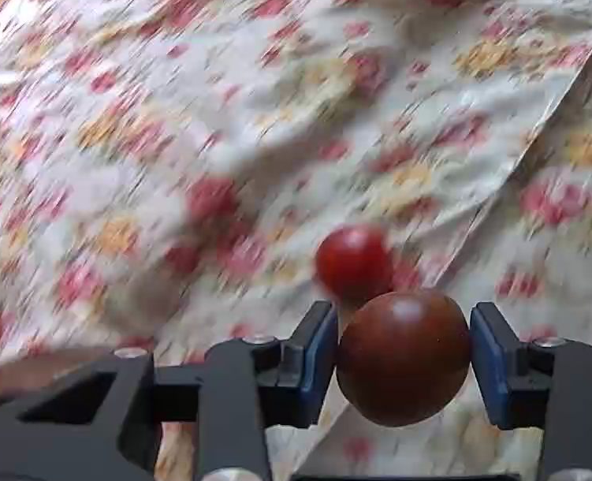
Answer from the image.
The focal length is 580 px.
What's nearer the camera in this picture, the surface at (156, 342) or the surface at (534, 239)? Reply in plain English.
The surface at (534, 239), I think.

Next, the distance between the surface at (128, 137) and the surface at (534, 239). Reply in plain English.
~9.3 inches

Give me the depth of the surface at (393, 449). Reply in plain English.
Approximately 8.3 inches.

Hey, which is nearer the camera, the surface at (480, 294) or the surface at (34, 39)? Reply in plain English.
the surface at (480, 294)

